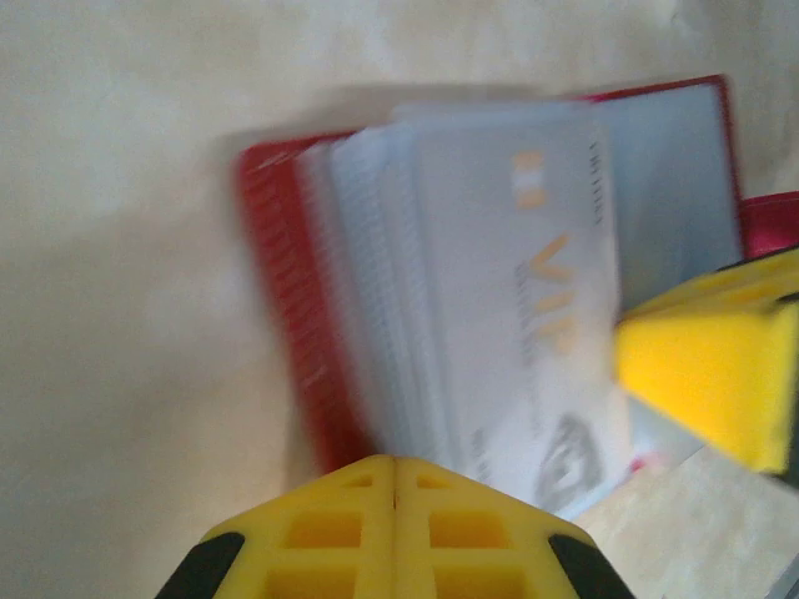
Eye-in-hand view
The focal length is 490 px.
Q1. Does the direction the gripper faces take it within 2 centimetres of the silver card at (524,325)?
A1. no

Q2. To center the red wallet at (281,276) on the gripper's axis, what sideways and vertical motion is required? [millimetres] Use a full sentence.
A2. The in-plane displacement from the gripper axis to the red wallet at (281,276) amounts to 20 millimetres left and 38 millimetres up.

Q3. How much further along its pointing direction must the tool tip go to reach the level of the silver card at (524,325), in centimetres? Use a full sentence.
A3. Depth-wise, along the approach, the silver card at (524,325) lies in front of the fingers by 2.1 centimetres.

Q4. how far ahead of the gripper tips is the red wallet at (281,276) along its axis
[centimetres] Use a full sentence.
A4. Along the gripper's pointing direction, the red wallet at (281,276) lies ahead of the fingertips by 1.1 centimetres.

